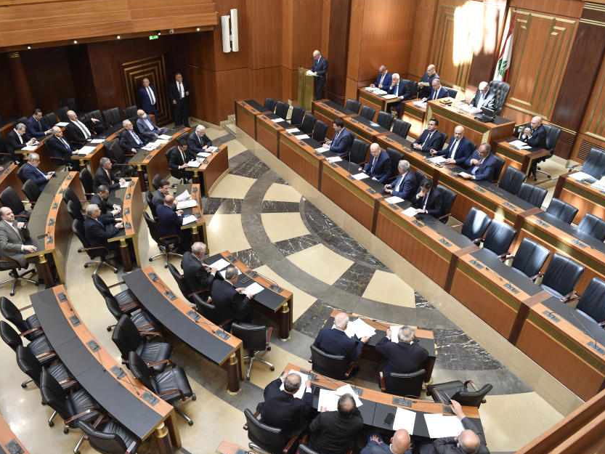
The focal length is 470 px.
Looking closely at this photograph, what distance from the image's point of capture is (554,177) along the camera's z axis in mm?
10930

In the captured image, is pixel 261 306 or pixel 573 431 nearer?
pixel 573 431

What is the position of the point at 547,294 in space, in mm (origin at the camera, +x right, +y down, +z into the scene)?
(3238, 891, 6262)

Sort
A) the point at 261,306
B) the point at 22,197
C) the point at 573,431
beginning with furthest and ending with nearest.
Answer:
the point at 22,197 → the point at 261,306 → the point at 573,431

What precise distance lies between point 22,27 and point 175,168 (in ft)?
13.7

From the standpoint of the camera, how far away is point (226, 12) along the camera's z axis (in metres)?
12.7

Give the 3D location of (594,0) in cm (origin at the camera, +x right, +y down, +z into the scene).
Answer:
(608, -472, 989)

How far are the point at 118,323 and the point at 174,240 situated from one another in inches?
117

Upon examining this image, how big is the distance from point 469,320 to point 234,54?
10.1 metres

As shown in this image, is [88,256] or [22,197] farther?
[22,197]

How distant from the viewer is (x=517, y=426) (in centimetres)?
573

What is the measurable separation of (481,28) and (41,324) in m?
12.2

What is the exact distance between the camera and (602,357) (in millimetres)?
5377

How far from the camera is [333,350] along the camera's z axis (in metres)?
5.62

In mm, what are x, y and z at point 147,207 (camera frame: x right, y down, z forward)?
(-3450, -436, 10241)

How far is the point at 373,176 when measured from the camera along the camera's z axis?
944 centimetres

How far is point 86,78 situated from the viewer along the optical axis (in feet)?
40.7

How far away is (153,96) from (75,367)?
368 inches

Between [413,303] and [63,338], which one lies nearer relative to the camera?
[63,338]

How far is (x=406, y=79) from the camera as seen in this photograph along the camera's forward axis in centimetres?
1481

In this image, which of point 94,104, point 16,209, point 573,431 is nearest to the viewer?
point 573,431

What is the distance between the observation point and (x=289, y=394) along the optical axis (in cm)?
476

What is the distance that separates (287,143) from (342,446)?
296 inches
